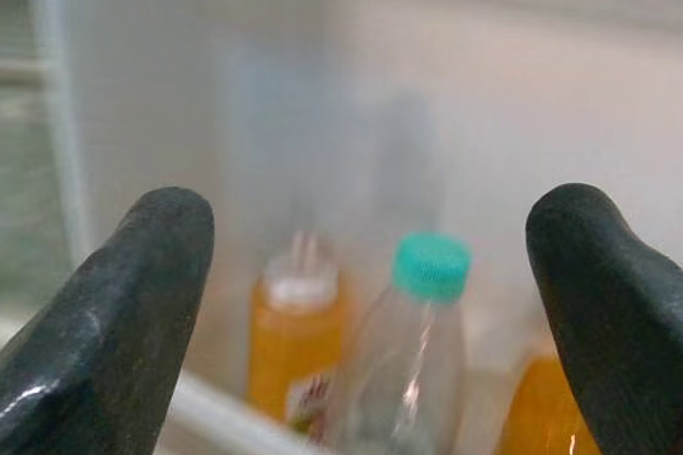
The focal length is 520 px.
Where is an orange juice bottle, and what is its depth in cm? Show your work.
Pixel: (296, 314)
Opposite edges: (290, 428), (303, 233)
Size in the image = √((303 - 290)² + (428 - 233)²) = 195 px
Real size ≈ 9.2 cm
Distance from the camera = focal length · real size / size in the image = 520 · 9.2 / 195 = 24.5 cm
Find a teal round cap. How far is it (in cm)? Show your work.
Pixel: (433, 263)
Opposite edges: (396, 257), (466, 277)
Size in the image = √((466 - 396)² + (277 - 257)²) = 73 px
Real size ≈ 2.7 cm
Distance from the camera = focal length · real size / size in the image = 520 · 2.7 / 73 = 19.2 cm
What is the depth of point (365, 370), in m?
0.222
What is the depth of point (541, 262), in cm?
9.6
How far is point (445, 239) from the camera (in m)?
0.200
